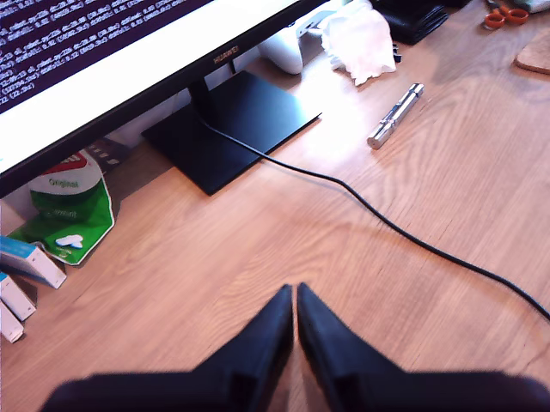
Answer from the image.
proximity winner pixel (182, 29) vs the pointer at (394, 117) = Pixel (182, 29).
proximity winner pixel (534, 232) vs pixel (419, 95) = Pixel (534, 232).
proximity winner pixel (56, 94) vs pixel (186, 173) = Pixel (56, 94).
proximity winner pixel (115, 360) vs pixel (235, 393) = Pixel (235, 393).
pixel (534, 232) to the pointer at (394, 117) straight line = 19cm.
